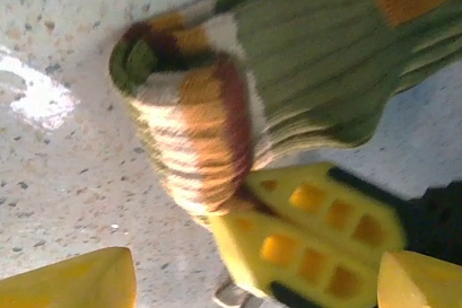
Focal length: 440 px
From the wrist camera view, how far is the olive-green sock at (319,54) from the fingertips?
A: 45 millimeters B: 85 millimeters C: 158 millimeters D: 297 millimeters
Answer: B
